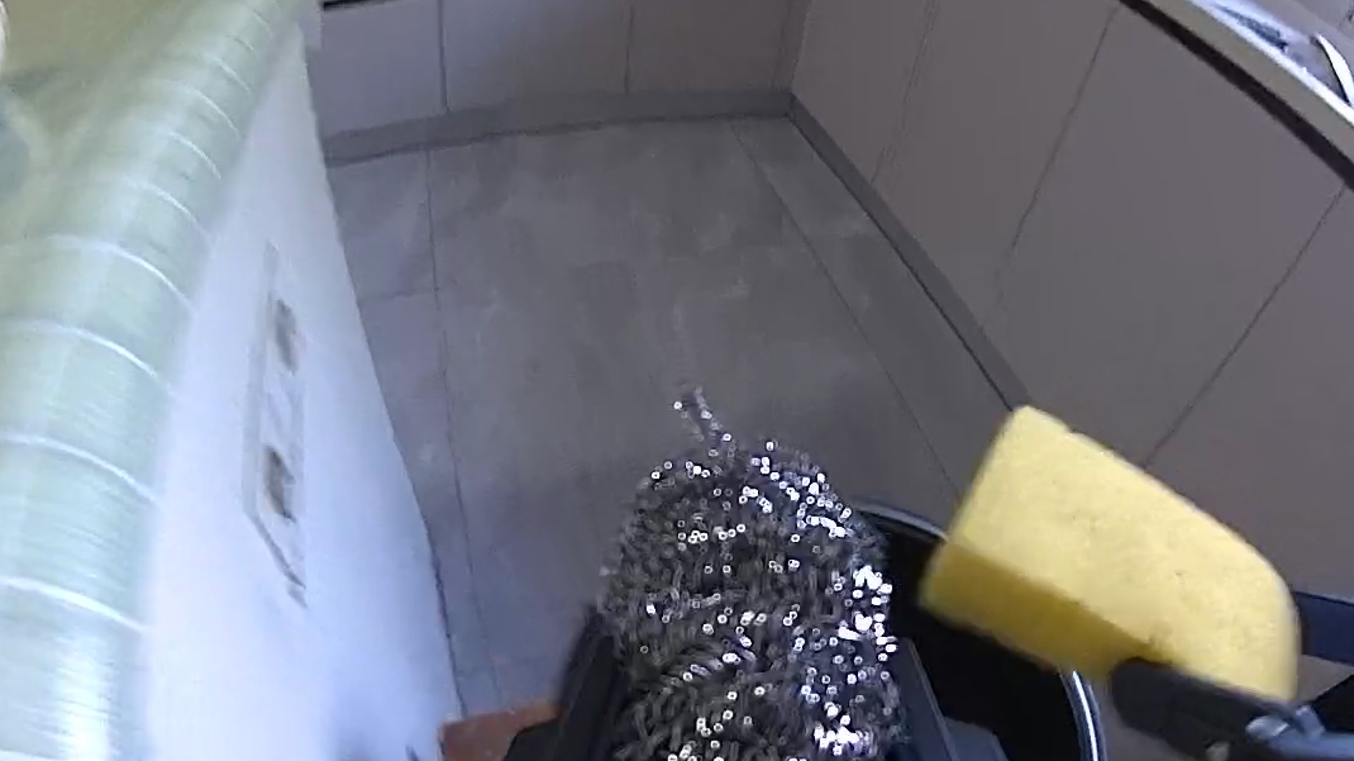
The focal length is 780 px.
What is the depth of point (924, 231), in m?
1.477
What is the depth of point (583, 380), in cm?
127.5
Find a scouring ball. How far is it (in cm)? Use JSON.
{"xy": [752, 679], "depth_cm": 9.8}
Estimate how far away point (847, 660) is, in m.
0.103
